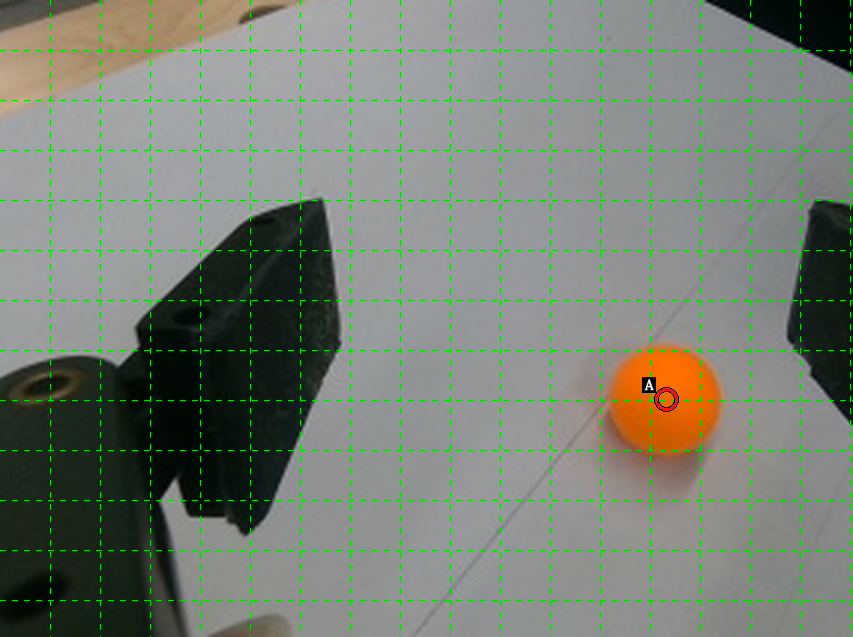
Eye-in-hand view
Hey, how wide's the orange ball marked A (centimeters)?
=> Something like 3.9 centimeters.
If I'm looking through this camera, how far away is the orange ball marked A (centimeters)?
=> 22.4 centimeters or so.
